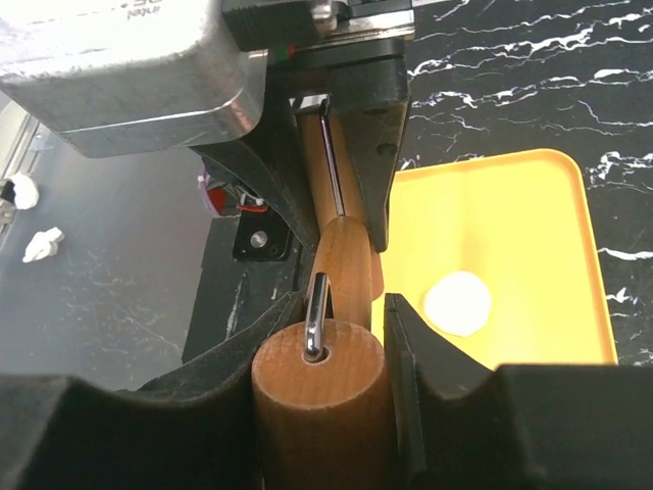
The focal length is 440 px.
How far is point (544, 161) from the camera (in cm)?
42.9
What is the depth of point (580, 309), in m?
0.369
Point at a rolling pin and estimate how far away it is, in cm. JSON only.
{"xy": [324, 357], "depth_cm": 9.1}
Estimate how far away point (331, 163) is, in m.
0.195
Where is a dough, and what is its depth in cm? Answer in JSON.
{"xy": [456, 296], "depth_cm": 39.6}
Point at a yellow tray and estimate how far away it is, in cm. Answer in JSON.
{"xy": [490, 218], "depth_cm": 42.5}
